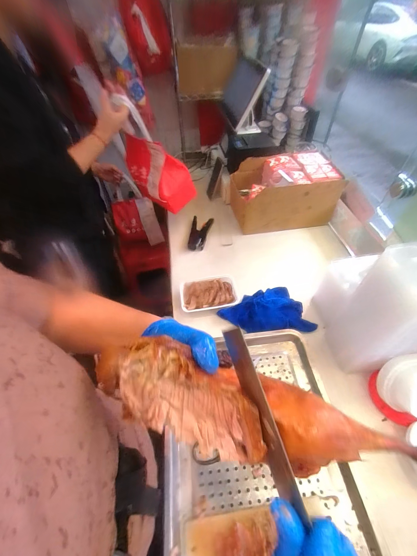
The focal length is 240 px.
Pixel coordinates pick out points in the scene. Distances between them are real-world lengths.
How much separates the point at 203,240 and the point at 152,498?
68.0 cm

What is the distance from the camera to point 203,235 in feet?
2.810

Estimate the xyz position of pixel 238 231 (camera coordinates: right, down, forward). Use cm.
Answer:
(11.3, -17.6, 88.9)

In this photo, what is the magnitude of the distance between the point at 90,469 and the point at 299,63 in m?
1.123

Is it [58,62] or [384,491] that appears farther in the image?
[58,62]

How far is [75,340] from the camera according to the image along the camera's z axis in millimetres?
306

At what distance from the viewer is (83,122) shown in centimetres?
116.2

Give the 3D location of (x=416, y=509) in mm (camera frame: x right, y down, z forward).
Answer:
(367, 407, 417)

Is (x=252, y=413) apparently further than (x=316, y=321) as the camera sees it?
No

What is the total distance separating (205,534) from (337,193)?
89.9 centimetres

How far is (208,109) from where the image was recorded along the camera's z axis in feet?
3.577

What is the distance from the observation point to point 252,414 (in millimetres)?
206

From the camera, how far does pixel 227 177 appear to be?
91.2 cm

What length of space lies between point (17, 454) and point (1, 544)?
45mm

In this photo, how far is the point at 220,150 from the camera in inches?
41.79

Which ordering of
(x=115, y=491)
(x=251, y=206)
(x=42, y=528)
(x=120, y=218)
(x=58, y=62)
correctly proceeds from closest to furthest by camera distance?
(x=42, y=528) < (x=115, y=491) < (x=251, y=206) < (x=58, y=62) < (x=120, y=218)

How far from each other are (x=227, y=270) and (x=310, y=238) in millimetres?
330

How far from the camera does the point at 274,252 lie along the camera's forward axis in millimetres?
837

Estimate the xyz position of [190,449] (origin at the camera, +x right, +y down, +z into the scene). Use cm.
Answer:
(-3.5, 33.2, 46.0)

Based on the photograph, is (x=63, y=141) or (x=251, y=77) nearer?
(x=63, y=141)

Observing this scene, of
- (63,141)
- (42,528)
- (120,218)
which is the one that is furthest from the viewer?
(120,218)

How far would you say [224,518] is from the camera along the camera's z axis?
1.282ft

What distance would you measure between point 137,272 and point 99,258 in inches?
12.45
